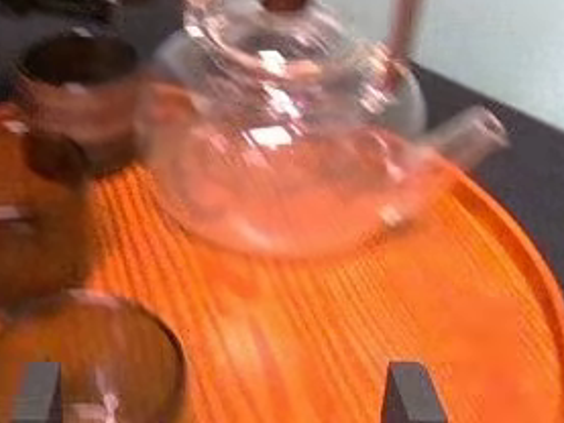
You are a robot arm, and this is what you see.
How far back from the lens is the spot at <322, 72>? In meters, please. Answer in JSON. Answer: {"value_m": 0.355}
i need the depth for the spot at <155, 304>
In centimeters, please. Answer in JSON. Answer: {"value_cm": 35.2}
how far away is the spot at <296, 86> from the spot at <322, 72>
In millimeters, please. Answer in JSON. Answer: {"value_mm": 13}
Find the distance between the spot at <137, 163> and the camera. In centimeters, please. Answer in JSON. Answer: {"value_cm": 43.6}
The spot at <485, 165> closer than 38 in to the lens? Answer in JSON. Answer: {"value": true}
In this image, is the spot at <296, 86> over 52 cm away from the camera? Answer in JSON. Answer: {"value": false}
